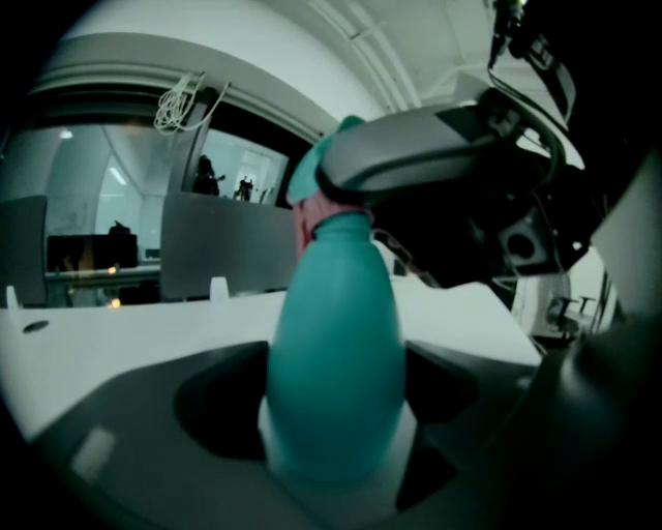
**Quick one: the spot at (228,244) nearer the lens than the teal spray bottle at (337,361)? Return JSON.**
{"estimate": false}

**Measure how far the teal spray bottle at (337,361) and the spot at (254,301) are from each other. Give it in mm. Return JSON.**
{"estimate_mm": 351}

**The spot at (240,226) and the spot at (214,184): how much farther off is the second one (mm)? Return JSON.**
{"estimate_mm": 412}

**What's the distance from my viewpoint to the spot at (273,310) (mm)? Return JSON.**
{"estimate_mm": 306}

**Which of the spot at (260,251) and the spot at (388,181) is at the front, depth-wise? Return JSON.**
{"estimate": "spot at (388,181)"}

